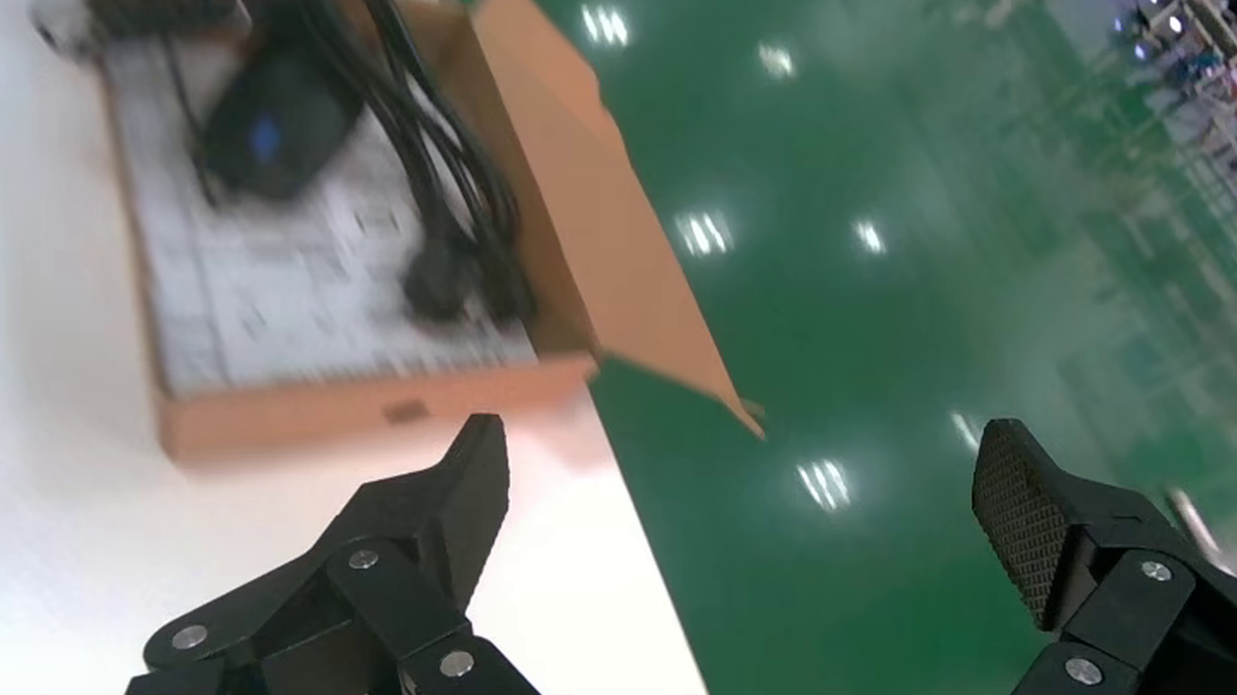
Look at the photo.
Judging from the image, the mouse is about 0.080 m long.
The real-world distance between the mouse at 286,113 and the box at 587,250 is approximately 0.162 m.
In this photo, of the box and the mouse, the more distant one is the box.
